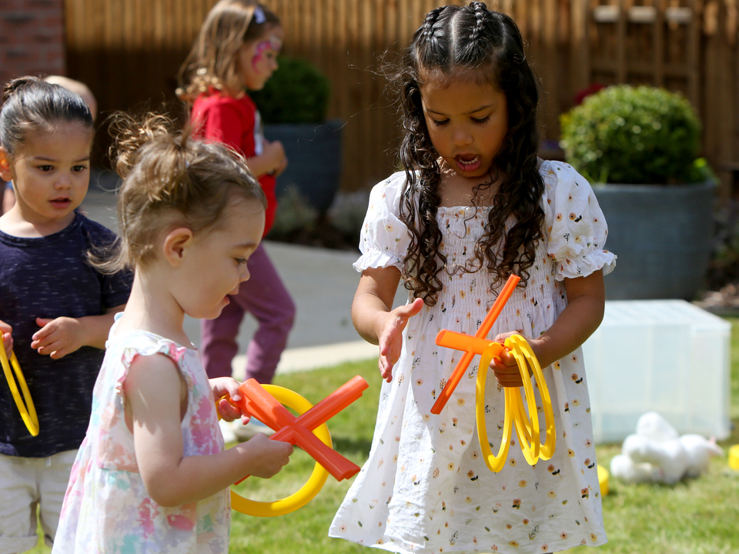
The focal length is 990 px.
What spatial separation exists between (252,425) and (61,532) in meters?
2.55

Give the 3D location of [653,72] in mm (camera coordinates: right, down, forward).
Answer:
(2551, -1839, 8831)

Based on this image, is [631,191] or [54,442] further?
[631,191]

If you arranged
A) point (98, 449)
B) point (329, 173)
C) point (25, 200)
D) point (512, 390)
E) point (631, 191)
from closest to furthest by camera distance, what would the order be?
1. point (98, 449)
2. point (512, 390)
3. point (25, 200)
4. point (631, 191)
5. point (329, 173)

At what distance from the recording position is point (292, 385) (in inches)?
196

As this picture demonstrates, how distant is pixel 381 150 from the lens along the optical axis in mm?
10952

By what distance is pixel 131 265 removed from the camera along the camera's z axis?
5.94 ft

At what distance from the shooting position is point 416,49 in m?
2.25

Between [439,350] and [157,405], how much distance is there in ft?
2.83

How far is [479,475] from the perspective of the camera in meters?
2.35

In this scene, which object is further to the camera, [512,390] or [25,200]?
[25,200]

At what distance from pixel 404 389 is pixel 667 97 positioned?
15.8 feet

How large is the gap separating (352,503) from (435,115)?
0.95m

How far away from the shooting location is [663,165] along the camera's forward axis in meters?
6.58

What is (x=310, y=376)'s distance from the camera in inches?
202

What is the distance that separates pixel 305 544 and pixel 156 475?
1.67 m

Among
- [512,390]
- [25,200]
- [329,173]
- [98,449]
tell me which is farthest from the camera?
[329,173]

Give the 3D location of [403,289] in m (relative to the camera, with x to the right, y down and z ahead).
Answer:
(0.09, 0.03, 2.54)

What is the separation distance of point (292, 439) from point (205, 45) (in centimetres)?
268

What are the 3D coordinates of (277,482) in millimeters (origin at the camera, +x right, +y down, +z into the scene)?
(-350, 785, 3811)

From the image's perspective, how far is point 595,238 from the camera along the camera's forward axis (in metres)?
2.28

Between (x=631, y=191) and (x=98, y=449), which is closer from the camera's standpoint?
(x=98, y=449)

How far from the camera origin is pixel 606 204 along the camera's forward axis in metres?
6.50
